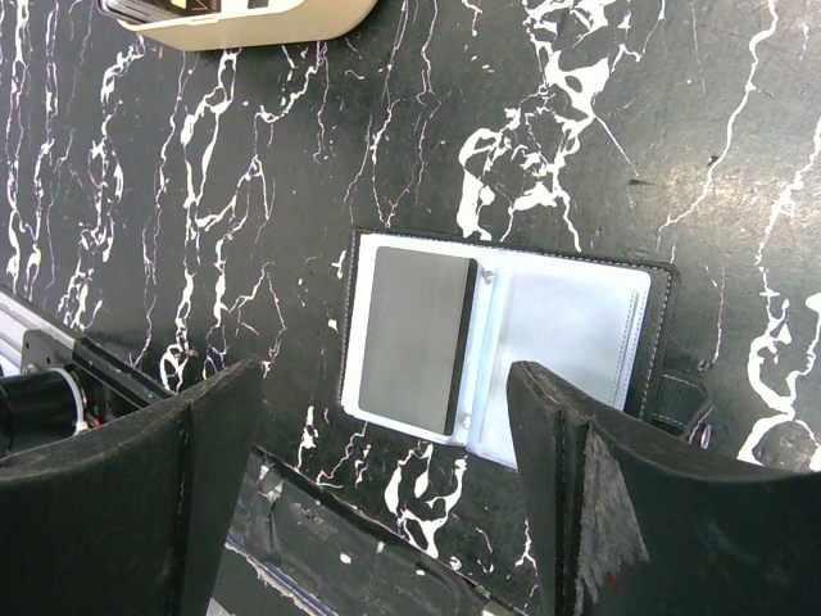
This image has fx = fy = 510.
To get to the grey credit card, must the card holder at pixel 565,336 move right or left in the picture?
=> left
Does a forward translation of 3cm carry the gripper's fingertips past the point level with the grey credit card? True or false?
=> false
